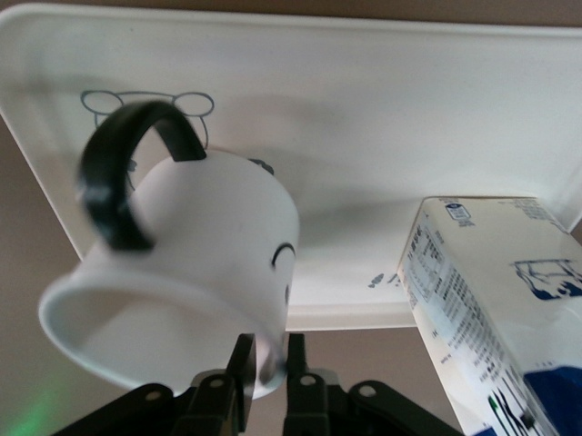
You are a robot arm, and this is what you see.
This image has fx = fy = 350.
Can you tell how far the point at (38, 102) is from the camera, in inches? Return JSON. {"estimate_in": 6.2}
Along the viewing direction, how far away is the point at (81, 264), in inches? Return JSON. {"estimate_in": 4.4}
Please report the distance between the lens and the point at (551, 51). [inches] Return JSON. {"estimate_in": 6.2}
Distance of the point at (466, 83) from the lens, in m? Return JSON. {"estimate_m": 0.164}
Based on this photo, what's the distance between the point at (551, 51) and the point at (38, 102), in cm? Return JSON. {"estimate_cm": 23.1}
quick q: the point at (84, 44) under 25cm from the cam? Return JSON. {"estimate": true}
